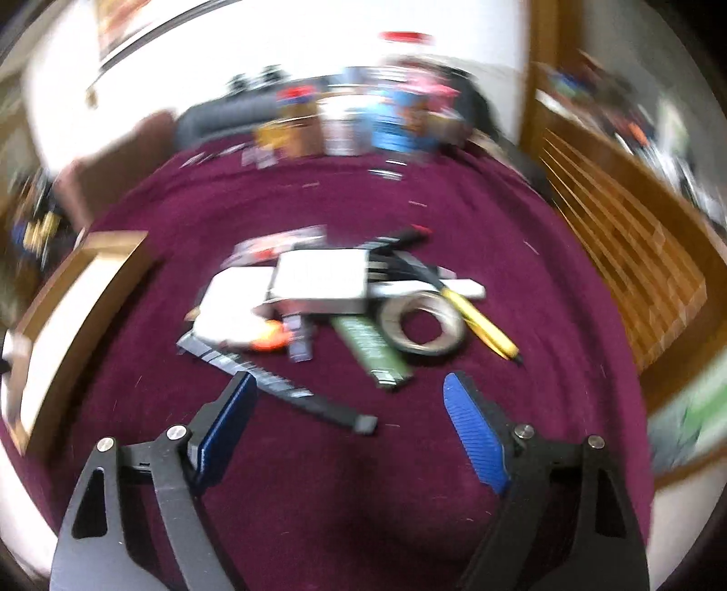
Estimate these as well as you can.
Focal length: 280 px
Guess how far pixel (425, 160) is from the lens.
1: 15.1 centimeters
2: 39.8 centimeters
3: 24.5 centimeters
2
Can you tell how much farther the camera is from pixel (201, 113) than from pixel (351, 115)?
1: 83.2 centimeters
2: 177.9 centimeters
1
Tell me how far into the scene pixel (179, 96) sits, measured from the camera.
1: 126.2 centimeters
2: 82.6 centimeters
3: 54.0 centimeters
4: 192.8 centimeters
1
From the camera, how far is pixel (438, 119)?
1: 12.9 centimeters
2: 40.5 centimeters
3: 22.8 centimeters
2
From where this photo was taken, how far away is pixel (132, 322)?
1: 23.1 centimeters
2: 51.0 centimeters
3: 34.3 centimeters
1
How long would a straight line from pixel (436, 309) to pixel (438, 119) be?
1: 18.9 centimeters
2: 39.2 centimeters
2
